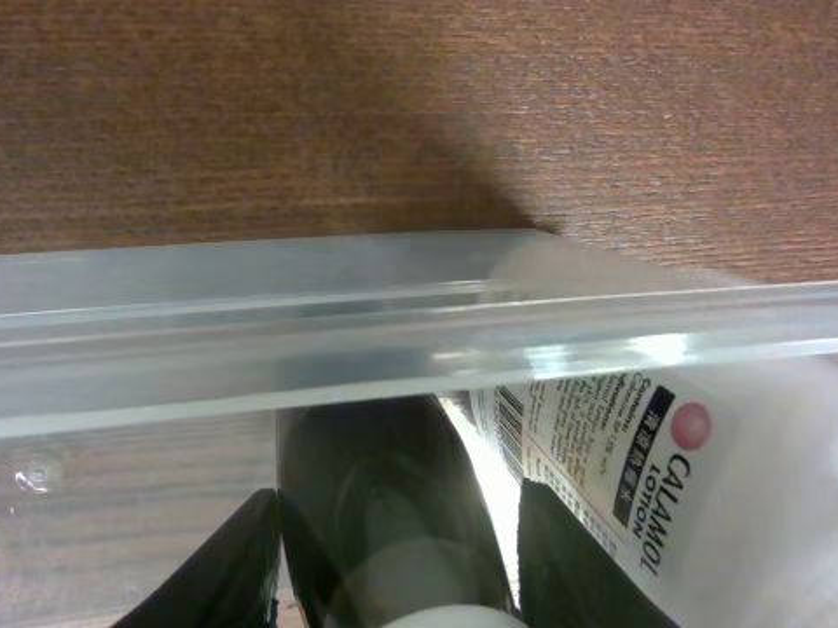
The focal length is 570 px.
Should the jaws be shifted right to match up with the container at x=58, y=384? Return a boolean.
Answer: False
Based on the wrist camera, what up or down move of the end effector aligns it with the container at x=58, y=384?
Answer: Up by 0.045 m
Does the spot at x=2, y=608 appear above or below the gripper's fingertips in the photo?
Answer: Below
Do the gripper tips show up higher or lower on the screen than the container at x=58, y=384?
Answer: Lower
